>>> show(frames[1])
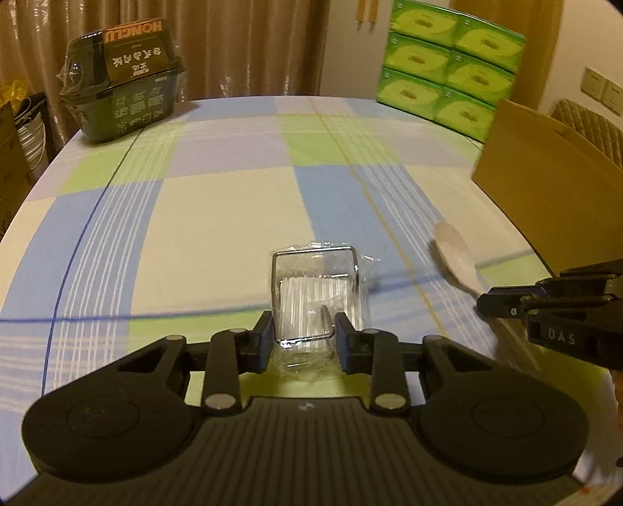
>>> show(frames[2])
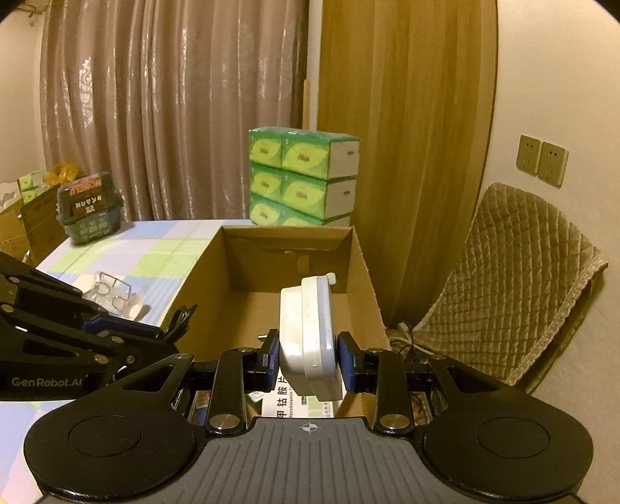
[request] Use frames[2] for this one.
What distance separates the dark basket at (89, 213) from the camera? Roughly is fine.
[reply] Its depth is about 23 in.
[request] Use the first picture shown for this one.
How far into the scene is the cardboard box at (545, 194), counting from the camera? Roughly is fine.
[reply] Close to 9 in.
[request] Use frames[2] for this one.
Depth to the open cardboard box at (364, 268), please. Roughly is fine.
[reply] Approximately 13 in.
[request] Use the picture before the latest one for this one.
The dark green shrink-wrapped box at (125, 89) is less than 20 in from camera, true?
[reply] yes
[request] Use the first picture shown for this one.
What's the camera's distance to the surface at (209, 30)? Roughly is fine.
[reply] It's roughly 36 in from the lens.
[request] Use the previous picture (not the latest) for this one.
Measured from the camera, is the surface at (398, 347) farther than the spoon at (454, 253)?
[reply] no
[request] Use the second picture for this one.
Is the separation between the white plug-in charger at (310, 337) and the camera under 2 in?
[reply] no
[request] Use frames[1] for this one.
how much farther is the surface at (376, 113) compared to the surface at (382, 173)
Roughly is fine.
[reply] Approximately 6 in.
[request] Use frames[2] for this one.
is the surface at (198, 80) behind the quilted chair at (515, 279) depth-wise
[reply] yes
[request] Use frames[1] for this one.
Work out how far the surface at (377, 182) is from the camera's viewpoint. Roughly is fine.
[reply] Looks like 12 in.
